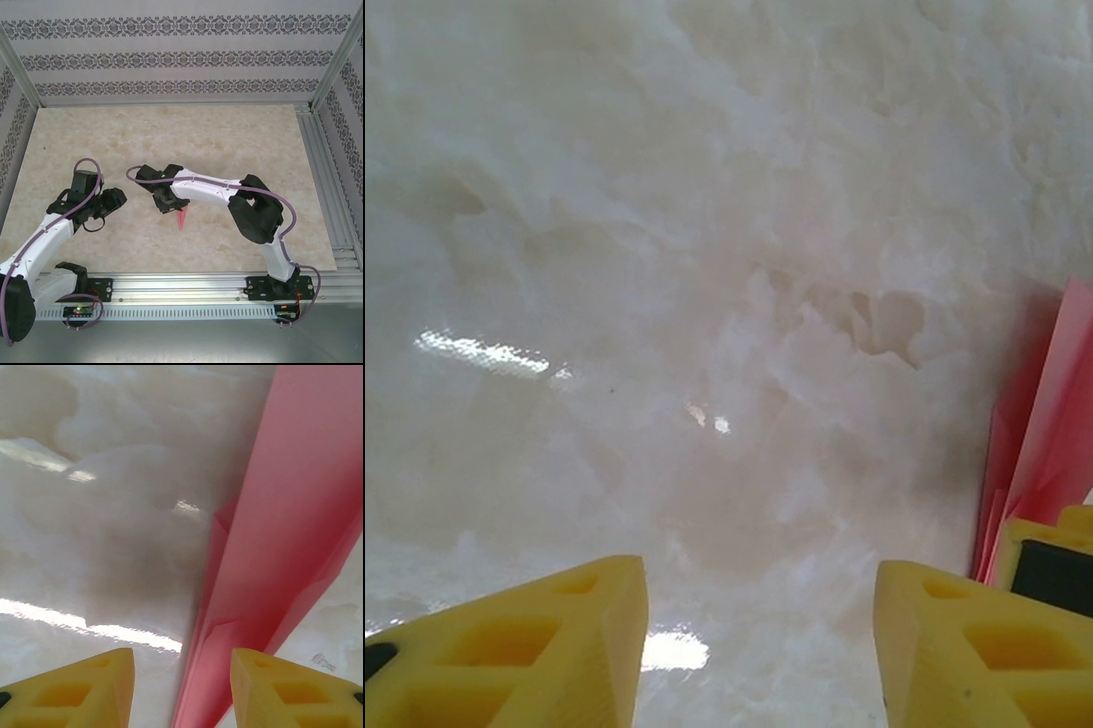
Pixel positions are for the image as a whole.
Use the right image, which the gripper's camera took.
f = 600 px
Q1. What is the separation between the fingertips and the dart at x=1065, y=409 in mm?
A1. 244 mm

